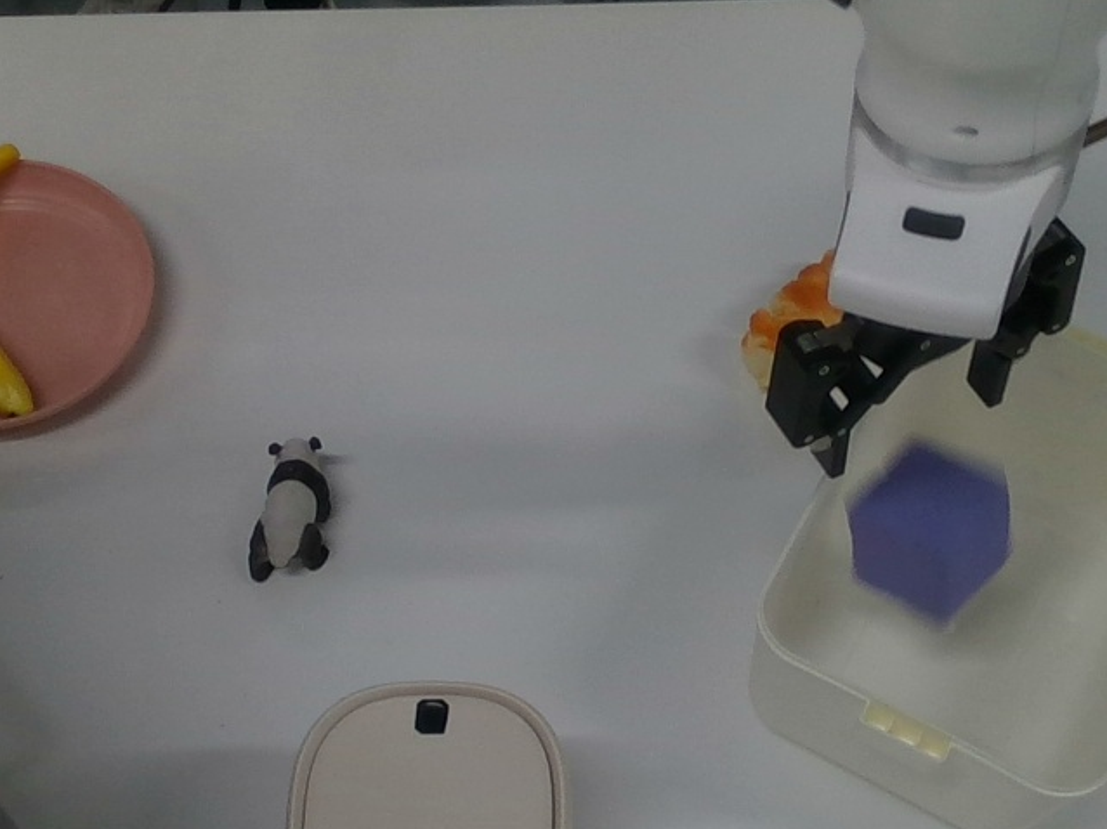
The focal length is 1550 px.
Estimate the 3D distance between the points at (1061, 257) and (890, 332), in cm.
8.7
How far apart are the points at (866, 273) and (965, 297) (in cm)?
3.6
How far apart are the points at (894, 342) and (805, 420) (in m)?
0.052
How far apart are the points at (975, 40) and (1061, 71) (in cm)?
3.8
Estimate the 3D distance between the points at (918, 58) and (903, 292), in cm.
8.1
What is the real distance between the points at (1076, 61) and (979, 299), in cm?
8.5
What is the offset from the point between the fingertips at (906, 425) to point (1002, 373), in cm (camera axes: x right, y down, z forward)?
4.1, -2.3, -2.1
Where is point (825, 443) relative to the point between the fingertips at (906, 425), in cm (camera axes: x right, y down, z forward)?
-4.6, 1.2, -3.7
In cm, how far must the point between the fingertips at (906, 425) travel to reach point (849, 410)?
7.1
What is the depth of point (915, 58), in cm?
53.0
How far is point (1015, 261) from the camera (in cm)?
55.8
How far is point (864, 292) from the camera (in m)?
0.565
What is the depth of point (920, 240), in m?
0.562
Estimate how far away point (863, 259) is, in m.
0.564
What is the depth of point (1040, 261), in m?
0.689
